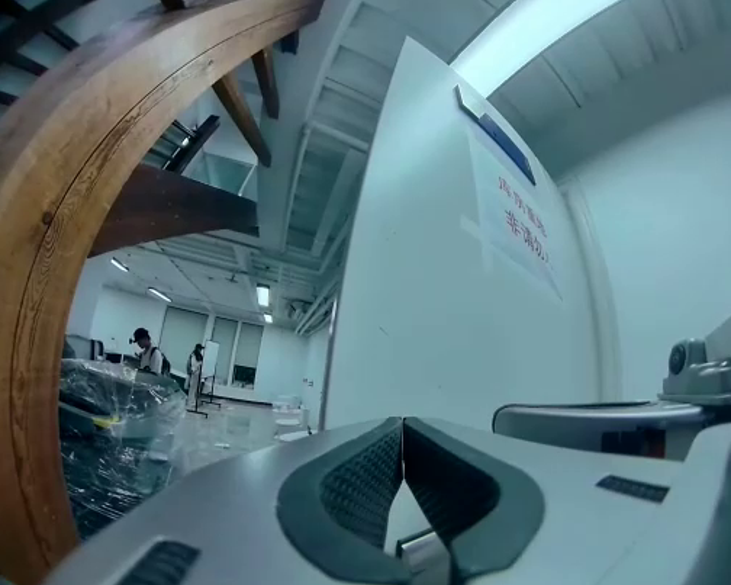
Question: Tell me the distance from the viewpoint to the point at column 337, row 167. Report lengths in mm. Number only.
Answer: 1506

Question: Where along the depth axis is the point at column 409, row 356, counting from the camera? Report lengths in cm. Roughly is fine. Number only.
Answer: 15

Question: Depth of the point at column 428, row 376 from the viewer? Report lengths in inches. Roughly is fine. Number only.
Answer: 6

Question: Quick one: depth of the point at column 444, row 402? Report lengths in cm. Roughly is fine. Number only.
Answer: 15

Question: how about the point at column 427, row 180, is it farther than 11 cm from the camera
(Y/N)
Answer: Y

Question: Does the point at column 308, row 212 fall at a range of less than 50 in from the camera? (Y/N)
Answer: N

